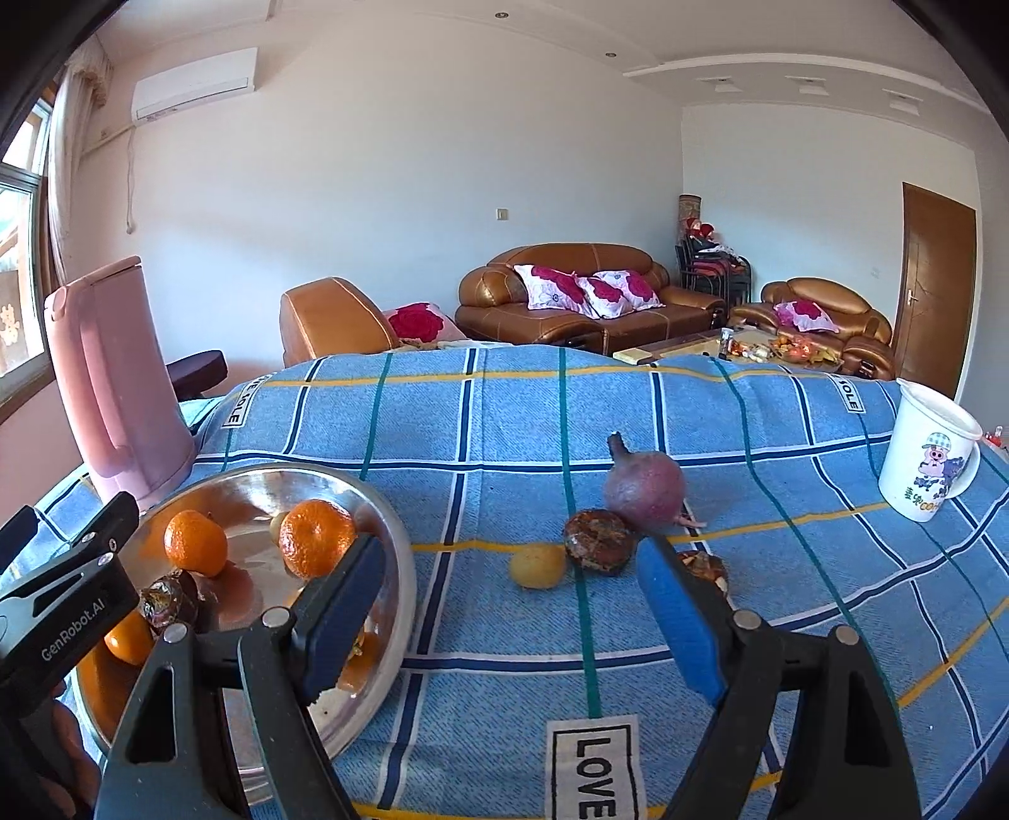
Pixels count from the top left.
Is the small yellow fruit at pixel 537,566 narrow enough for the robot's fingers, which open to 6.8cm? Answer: Yes
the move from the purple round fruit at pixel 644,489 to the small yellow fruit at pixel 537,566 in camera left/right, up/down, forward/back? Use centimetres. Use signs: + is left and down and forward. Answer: +6.2, +3.6, -1.8
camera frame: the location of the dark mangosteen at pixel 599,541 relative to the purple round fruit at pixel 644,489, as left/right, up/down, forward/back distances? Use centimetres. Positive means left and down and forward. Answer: +2.9, +2.6, -1.2
